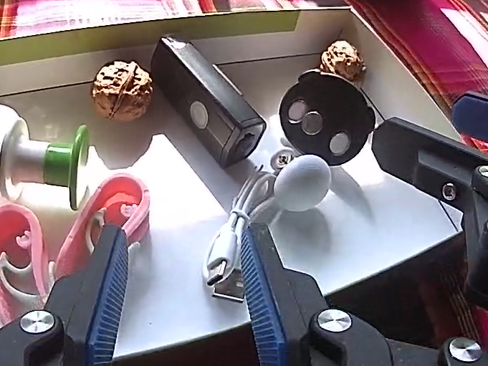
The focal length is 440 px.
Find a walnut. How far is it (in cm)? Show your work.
Pixel: (124, 87)
Endpoints: (114, 120), (129, 61)
Size in the image = √((129 - 114)² + (120 - 61)²) = 61 px
True size ≈ 2.7 cm
Depth = focal length × true size / size in the image = 440 × 2.7 / 61 = 19.5 cm
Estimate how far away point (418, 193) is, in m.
0.20
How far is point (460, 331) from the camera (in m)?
0.15
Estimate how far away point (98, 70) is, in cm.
21.9
